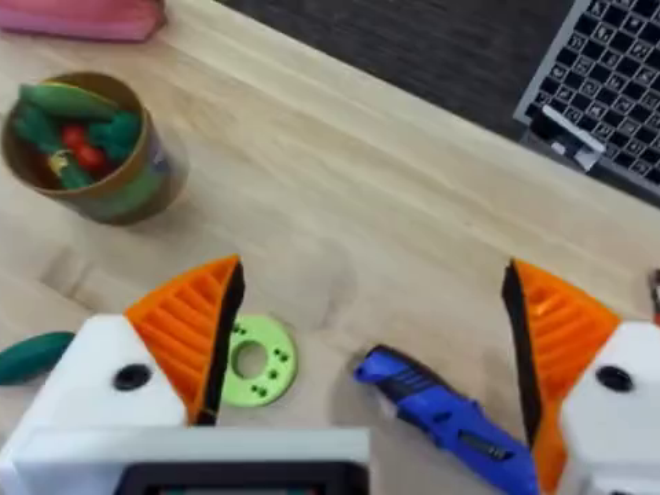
1. Estimate the distance between the camera and the utility knife at <443, 421>.
(A) 76.6 cm
(B) 45.2 cm
(C) 26.7 cm
(B)
2. From this vantage point, how far off is the point at <245, 204>?
(A) 57.4 cm
(B) 28.0 cm
(A)
3. Can you tell how far the point at <307, 393> is from the camera?
(A) 24.6 cm
(B) 12.0 cm
(C) 50.4 cm
(C)
4. Give me the depth of the point at <65, 28>.
(A) 131.6 cm
(B) 65.1 cm
(B)
5. Which of the point at <651, 237> and the point at <426, 429> is at the front, depth-wise?
(A) the point at <426, 429>
(B) the point at <651, 237>
(A)
6. How far away does the point at <385, 387> sit from the point where this was shot?
(A) 74.0 cm
(B) 115.5 cm
(C) 47.4 cm
(D) 30.4 cm
(C)
7. Distance between the point at <651, 237> and the utility knife at <443, 421> please
(A) 31.7 cm
(B) 17.2 cm
(A)
